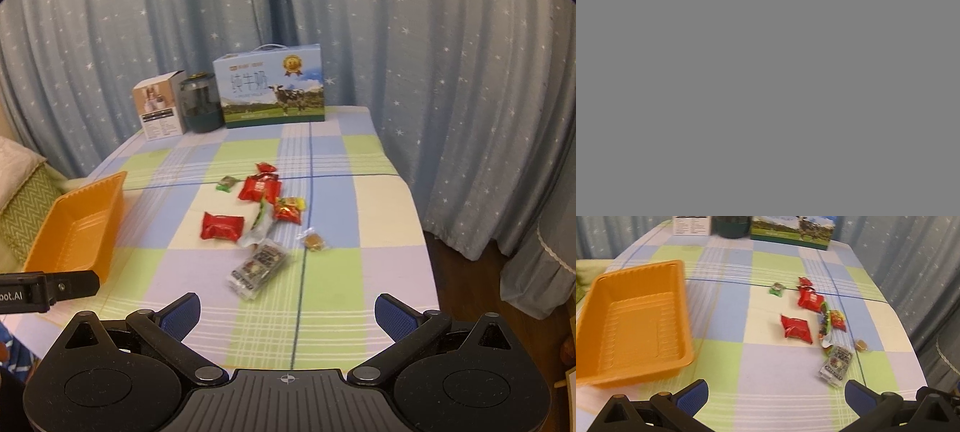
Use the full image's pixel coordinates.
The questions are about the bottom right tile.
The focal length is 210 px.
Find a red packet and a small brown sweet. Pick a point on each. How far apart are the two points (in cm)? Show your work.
Red packet: pixel (796, 329), depth ~ 37.6 cm
Small brown sweet: pixel (861, 345), depth ~ 39.6 cm
Difference across the image ~ 13.9 cm
Depth difference = 39.6 - 37.6 = 2.0 cm
Straight-line distance = sqrt(difference across the image**2 + depth difference**2) = sqrt(13.9**2 + 2.0**2) = 14.0 cm
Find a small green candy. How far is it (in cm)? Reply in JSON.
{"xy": [776, 290], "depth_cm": 46.9}
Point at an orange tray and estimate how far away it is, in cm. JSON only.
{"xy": [630, 324], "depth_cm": 33.5}
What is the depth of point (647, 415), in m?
0.078
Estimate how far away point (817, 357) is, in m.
0.370
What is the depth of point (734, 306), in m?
0.422
